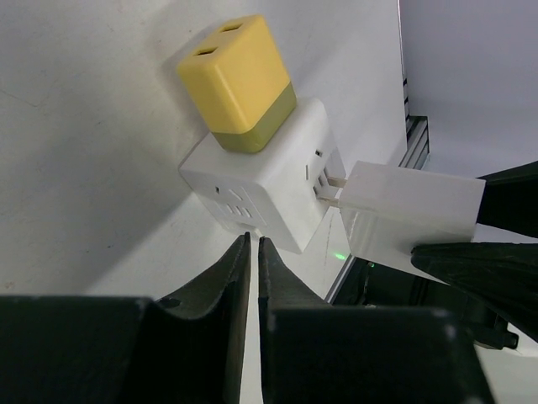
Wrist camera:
the fingertips are the origin. camera axes are x right, y down, z forward. where is the white plug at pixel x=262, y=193, in m?
=> [0.004, -0.022, -0.006]
To reach the yellow adapter, what x, y, z offset in m should be added to the fingertip position? Axes are the camera's: x right, y down, z forward.
=> [-0.007, -0.067, -0.022]
